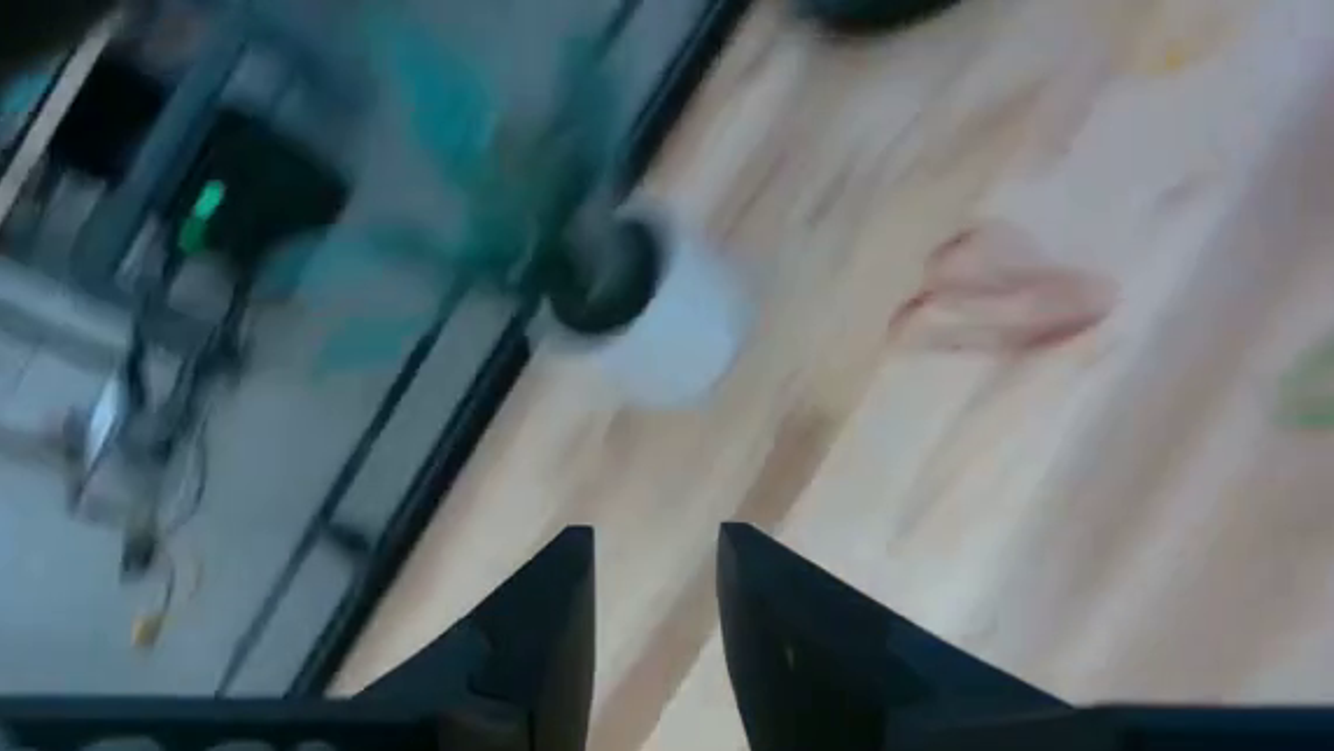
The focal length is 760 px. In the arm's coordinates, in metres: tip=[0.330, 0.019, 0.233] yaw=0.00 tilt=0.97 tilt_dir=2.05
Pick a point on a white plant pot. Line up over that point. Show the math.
White plant pot: at (663, 360)
Going straight down, the gripper lands at: (981, 718)
Gap right in the image ≈ -0.116 m
Gap up in the image ≈ 0.191 m
Image right, in the arm's axes = (cos(yaw), sin(yaw)) = (cos(0.00), sin(0.00)) = (1.000, 0.000)
Image up, in the arm's axes = (-sin(yaw), cos(yaw)) = (0.000, 1.000)
Move = gap right × image right + gap up × image up = -0.116 × (1.000, 0.000) + 0.191 × (0.000, 1.000) = (-0.116, 0.191) m
Goal = tip + move = (0.330, 0.019) + (-0.116, 0.191) = (0.214, 0.210) m
Distance to move = √((-0.116)² + 0.191²) = 0.223 m
Already lined up (within 0.02 m)? 0.223 ≥ 0.02, so no
